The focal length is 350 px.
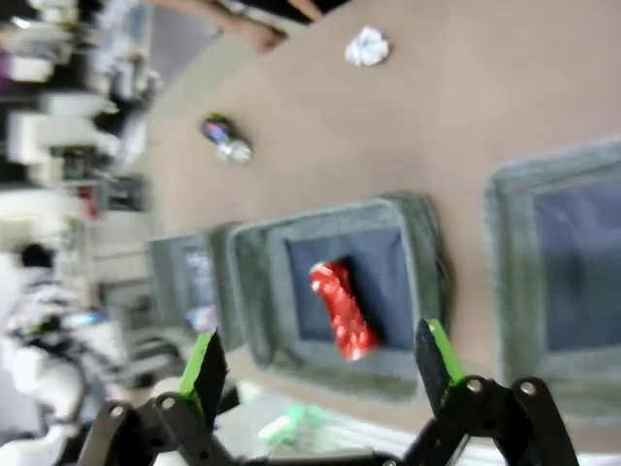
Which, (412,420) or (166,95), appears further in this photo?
(166,95)

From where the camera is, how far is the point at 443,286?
37.3cm

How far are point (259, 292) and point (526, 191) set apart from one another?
1.300ft

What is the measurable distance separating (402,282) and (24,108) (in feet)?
15.994

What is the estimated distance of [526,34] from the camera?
0.270 m

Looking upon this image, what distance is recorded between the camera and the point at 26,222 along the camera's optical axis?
12.659ft

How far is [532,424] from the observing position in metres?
0.072

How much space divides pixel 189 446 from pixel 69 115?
4328mm

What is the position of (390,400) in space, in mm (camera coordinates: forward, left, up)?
(355, -90, -173)

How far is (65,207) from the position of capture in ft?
14.051

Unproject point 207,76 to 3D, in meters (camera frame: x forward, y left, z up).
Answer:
(2.341, 0.741, 1.208)

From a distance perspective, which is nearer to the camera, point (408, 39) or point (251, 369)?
point (408, 39)

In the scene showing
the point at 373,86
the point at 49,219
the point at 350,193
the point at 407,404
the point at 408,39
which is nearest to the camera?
the point at 407,404

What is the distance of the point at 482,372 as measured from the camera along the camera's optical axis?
35.3 cm

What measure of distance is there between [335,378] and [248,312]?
0.534ft

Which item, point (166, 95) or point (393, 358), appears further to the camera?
point (166, 95)

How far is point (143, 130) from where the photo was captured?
139.5 centimetres

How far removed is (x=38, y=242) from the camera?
4.015 metres

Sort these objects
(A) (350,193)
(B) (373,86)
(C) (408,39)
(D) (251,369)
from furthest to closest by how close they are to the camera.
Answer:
(D) (251,369)
(A) (350,193)
(B) (373,86)
(C) (408,39)

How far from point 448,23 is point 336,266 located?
0.324m

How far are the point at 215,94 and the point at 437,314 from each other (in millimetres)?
580

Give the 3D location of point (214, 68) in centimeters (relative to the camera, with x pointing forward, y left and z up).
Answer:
(225.4, 66.1, 122.3)

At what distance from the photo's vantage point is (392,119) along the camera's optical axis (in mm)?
403
